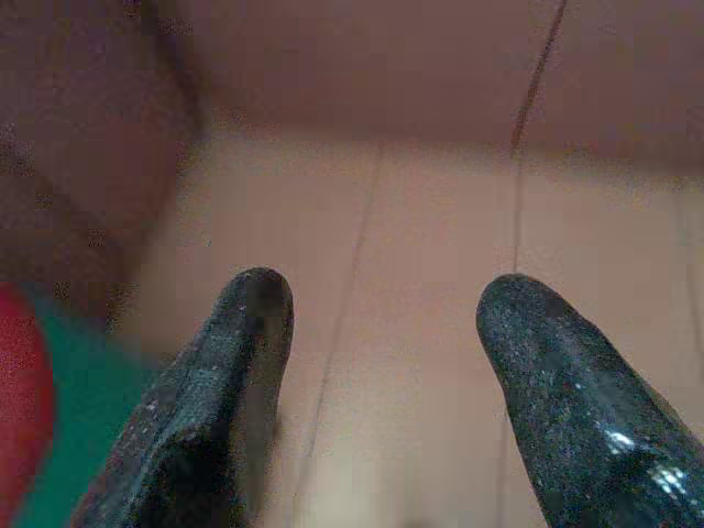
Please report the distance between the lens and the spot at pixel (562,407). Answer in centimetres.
6.6 centimetres
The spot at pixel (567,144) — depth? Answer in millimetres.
882 millimetres
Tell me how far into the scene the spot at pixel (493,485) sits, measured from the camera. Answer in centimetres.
65.6 centimetres
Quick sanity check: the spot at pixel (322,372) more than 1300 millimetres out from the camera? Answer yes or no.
no
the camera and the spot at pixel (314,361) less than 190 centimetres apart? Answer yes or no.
yes
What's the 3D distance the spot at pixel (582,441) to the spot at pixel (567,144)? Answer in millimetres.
946 millimetres
